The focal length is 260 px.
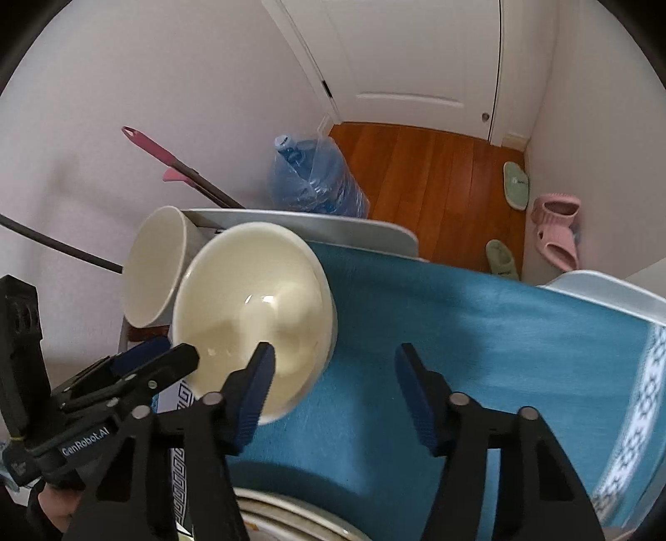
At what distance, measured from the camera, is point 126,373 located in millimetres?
114

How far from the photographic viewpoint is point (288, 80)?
0.81 meters

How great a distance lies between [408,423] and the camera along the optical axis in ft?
0.47

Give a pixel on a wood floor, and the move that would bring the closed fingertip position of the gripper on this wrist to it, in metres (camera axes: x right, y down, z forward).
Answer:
[437,179], offset (0.441, -0.465, 0.816)

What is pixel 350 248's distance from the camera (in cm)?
18.3

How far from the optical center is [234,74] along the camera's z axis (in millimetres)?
604

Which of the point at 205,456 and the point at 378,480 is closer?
the point at 205,456

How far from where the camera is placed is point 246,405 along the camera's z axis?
0.254 feet

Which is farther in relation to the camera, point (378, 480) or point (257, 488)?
point (257, 488)

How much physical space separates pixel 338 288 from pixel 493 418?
133mm

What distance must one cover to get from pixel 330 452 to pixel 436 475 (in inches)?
3.03

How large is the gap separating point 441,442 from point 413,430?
0.10 m

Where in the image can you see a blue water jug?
[316, 179]

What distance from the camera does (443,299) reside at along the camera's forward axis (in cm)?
15.4

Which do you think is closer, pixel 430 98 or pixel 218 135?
pixel 218 135

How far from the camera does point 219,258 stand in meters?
0.16

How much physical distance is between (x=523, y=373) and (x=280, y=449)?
0.18 m

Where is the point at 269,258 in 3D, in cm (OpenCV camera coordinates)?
(-4.1, -1.6, 16.5)

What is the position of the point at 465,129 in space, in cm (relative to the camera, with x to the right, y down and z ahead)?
(63.2, -72.2, 93.4)
